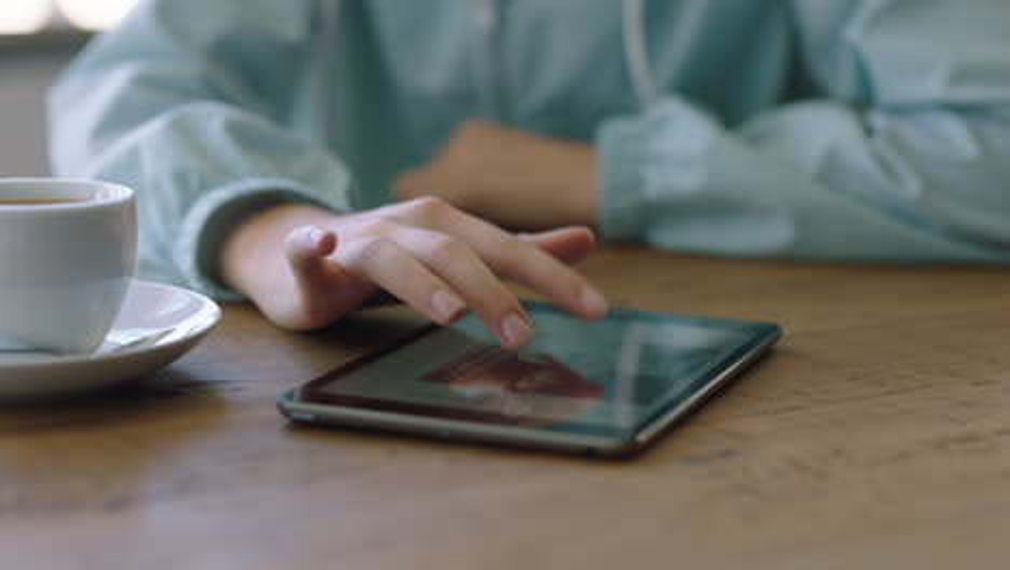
- what depth is the tablet at [538, 381] at
Use m. No need to be exact.
- 0.73 m
- closest to cam between the spot at [344, 463] and the spot at [143, 316]?
- The spot at [344, 463]
- Looking at this photo, is the spot at [952, 473] or the spot at [840, 236] farther from where the picture was taken?
- The spot at [840, 236]
- Q: distance between the spot at [143, 316] and the spot at [344, 463] (m)? No need to be exact.
- 0.18 m
- Tell me the distance between the tablet at [538, 381] and the spot at [952, 473]. Use m. No need to be exact.
- 0.17 m
